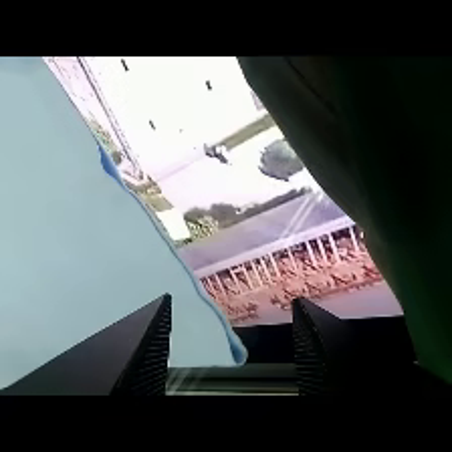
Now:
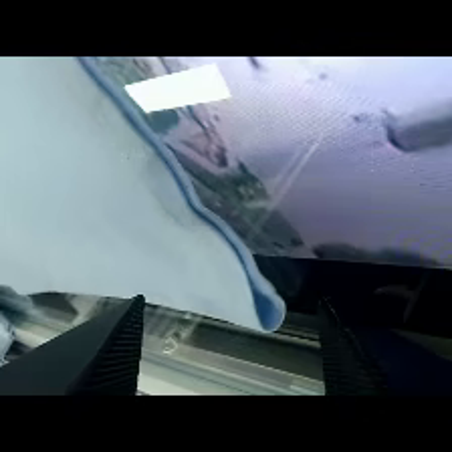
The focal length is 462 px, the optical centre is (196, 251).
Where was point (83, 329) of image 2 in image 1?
on the gripper
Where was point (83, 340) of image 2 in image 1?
on the gripper
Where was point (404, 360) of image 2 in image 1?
on the gripper
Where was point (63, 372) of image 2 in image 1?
on the gripper
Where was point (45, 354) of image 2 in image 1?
on the gripper
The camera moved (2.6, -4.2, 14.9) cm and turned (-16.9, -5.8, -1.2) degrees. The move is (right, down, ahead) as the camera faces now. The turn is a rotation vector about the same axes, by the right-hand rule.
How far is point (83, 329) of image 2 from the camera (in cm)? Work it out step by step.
In image 1: it moves with the camera, so can't triangulate
Estimated depth ≈ 14.0 cm
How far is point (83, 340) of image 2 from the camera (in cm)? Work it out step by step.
In image 1: it moves with the camera, so can't triangulate
Estimated depth ≈ 13.3 cm
